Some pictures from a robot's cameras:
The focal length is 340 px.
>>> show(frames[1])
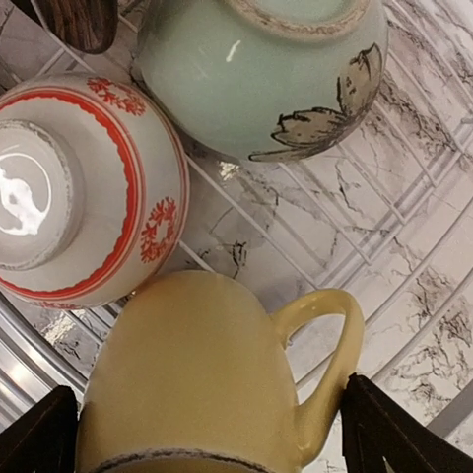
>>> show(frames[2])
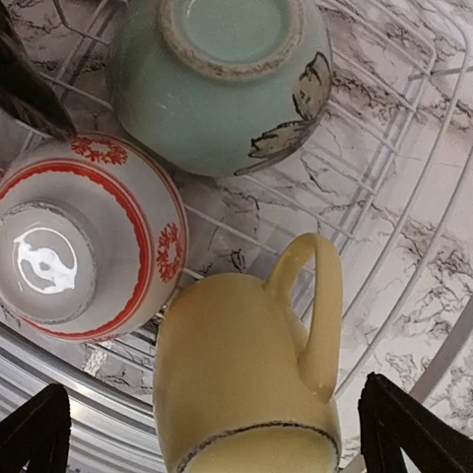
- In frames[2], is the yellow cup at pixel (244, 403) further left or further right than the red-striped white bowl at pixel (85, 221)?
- right
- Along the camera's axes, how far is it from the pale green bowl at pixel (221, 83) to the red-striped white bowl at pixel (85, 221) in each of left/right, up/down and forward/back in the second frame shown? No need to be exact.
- left 49 mm / down 49 mm / forward 5 mm
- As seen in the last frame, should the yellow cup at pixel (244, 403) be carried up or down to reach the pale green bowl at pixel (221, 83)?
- up
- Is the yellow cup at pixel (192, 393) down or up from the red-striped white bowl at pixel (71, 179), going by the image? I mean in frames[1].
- down
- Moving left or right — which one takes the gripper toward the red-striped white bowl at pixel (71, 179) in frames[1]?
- left
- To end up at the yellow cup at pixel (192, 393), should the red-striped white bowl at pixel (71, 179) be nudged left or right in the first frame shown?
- right
